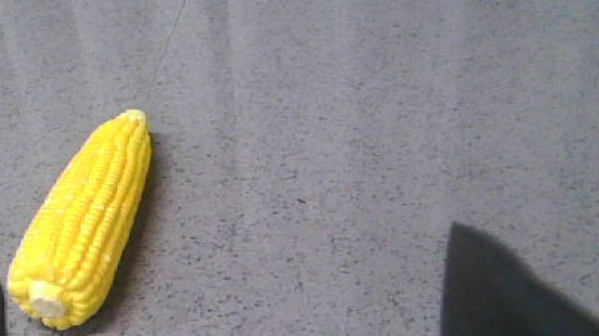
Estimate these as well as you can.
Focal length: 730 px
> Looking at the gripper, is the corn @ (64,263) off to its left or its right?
left
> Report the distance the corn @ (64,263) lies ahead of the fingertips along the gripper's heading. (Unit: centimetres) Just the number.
21.0
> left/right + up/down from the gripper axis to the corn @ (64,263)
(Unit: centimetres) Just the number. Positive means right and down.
-7.7, 12.5
